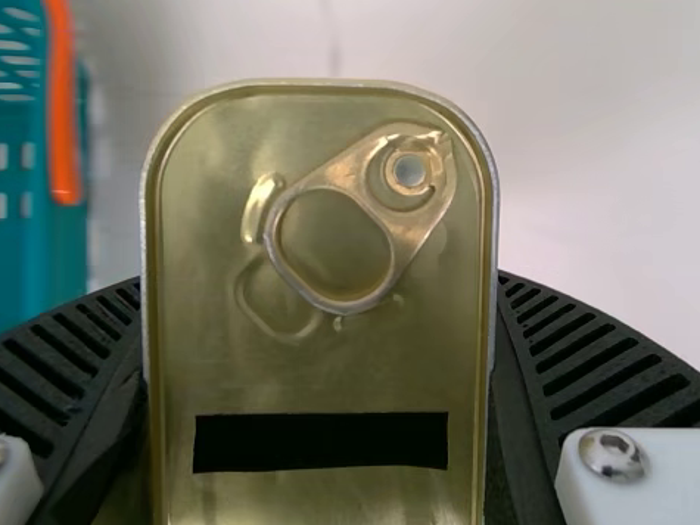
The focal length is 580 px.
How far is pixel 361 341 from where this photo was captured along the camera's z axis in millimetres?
93

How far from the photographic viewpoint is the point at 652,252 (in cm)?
29.8

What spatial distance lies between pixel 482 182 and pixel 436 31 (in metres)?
0.24

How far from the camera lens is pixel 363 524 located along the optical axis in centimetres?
9.6

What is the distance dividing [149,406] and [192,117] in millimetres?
46

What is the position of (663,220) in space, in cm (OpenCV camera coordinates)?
(16.8, -2.2, 29.9)

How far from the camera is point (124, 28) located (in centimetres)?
29.5

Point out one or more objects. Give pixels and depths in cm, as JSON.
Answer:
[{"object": "gold tin", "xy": [341, 373], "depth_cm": 9.4}]

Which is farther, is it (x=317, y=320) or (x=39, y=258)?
(x=39, y=258)

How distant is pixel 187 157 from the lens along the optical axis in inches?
3.51

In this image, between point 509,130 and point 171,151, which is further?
point 509,130

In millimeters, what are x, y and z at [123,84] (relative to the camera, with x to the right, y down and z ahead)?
(-117, -91, 294)

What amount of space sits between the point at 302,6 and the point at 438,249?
24.8cm

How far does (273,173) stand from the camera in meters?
0.09

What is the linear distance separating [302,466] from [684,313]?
274mm

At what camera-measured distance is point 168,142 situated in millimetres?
89

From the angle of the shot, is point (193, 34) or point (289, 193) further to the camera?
point (193, 34)

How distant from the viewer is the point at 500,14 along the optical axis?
300 millimetres
